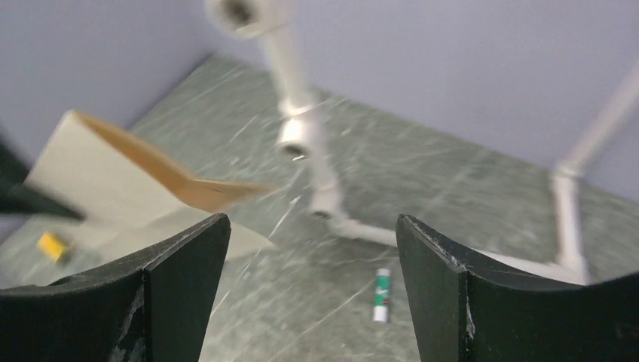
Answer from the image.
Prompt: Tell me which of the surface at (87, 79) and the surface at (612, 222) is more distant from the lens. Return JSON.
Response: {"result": "surface at (87, 79)"}

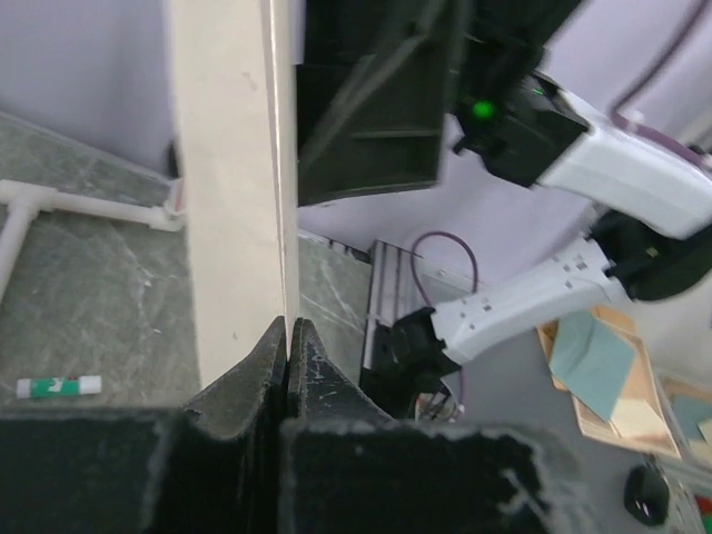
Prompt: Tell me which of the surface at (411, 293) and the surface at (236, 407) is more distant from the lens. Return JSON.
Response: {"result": "surface at (411, 293)"}

